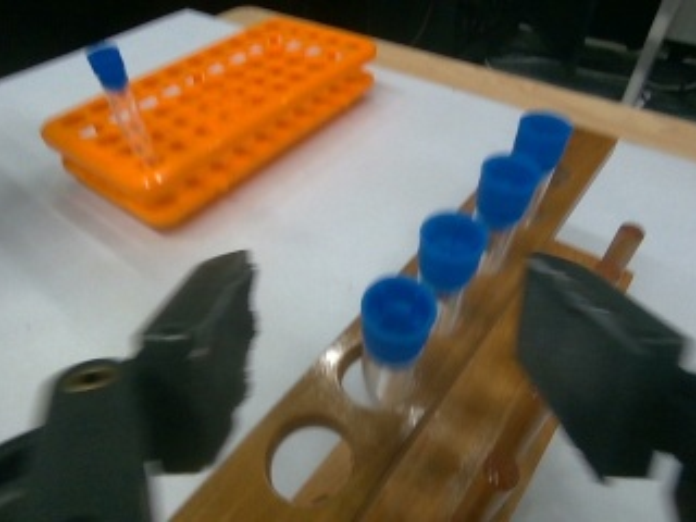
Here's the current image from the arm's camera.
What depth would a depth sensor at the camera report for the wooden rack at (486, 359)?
The wooden rack at (486, 359) sits about 0.139 meters away.

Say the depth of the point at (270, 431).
Maybe 0.124 meters.

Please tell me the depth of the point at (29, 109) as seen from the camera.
I'd say 0.439 meters.

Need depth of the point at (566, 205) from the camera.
Estimated at 0.184 meters.

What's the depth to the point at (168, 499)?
I'd estimate 0.194 meters.

